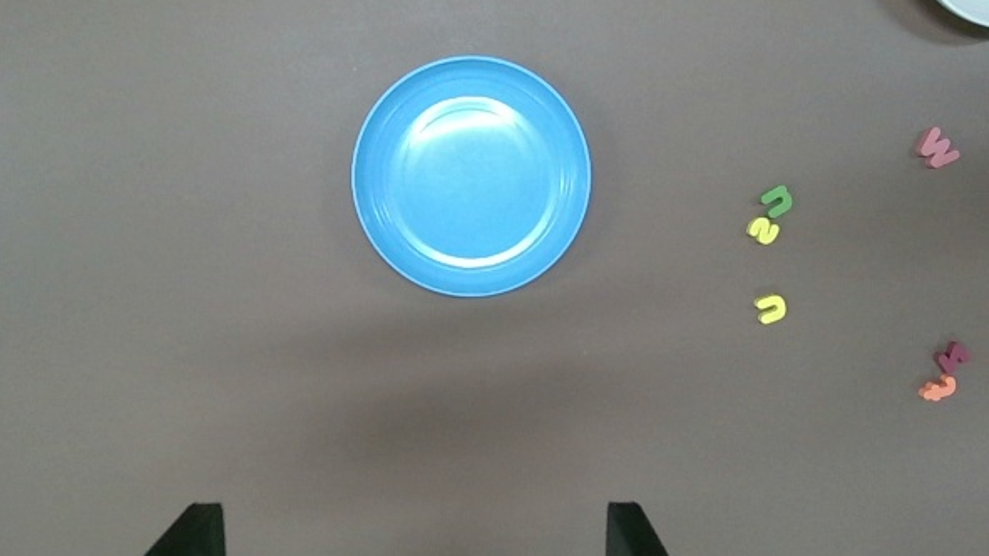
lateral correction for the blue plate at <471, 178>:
Right.
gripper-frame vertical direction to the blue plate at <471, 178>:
Up.
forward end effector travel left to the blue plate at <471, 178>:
40 centimetres.
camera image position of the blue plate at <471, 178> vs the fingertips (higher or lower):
Higher.
